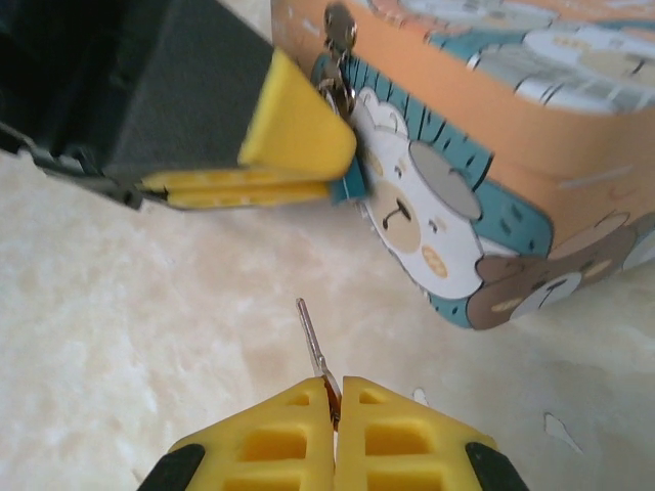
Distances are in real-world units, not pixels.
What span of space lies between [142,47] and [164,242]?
0.182m

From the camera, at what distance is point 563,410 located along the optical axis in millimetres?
155

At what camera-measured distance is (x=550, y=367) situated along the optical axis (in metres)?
0.164

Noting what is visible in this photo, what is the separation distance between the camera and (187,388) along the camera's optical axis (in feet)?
0.698

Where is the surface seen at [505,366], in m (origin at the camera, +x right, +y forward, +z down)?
(0.075, 0.169, 0.049)

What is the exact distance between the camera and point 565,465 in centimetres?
14.6

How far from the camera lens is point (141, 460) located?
0.200 m

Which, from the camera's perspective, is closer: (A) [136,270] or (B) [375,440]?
(B) [375,440]

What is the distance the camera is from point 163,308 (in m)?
0.246

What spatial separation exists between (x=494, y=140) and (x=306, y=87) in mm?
58

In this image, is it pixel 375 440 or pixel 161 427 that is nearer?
pixel 375 440

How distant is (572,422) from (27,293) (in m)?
0.349

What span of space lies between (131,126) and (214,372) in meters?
0.144

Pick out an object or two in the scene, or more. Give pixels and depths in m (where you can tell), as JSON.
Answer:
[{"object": "padlock", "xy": [353, 187], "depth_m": 0.136}, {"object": "key", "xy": [311, 339]}]

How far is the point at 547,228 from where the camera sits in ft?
0.303

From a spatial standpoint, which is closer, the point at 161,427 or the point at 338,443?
the point at 338,443

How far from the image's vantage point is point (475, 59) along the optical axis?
0.286ft

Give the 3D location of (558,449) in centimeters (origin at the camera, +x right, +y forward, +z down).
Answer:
(8.6, 14.9, 7.5)
